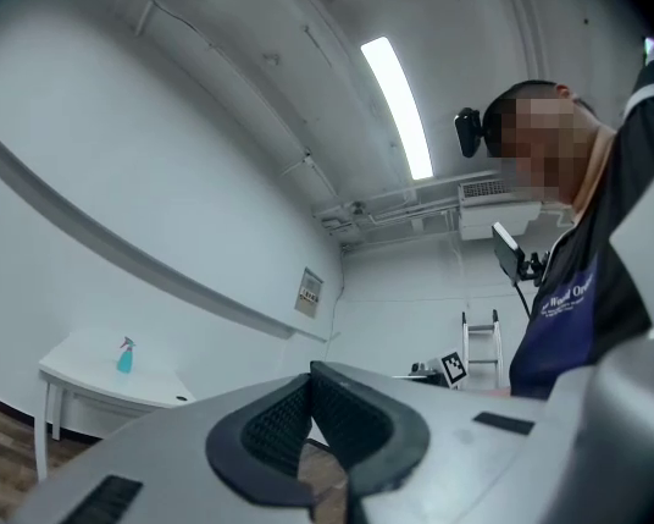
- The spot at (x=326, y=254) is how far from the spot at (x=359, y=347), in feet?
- 4.8 feet
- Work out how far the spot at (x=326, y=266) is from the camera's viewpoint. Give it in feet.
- 9.3 feet
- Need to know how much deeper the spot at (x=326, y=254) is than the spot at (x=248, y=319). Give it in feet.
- 3.8 feet
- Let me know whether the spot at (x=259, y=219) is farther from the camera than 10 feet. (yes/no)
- no
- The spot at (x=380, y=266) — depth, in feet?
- 9.6 feet
